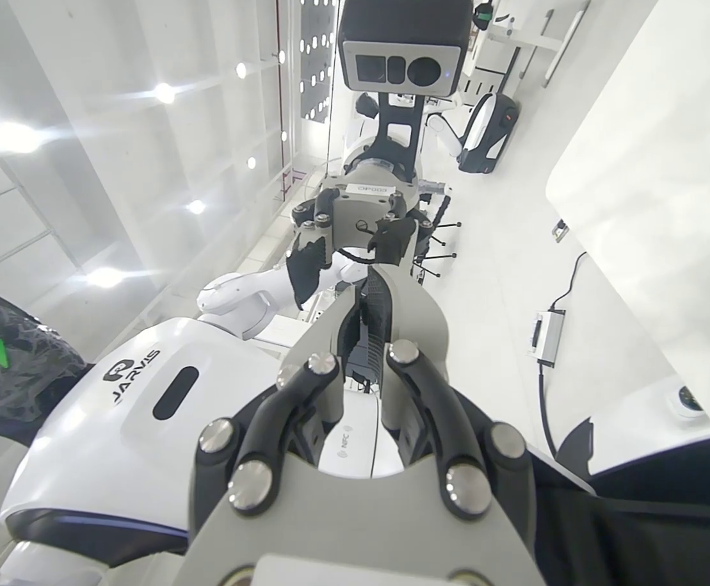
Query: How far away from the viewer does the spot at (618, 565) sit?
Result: 0.49 m.
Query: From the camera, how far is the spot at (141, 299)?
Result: 5.05 m.
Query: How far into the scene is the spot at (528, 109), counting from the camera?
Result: 2.29 m.
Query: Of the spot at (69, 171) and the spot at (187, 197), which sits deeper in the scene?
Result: The spot at (187, 197).
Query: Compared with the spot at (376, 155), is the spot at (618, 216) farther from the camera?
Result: Yep.
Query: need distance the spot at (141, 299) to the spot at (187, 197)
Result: 1.98 m.
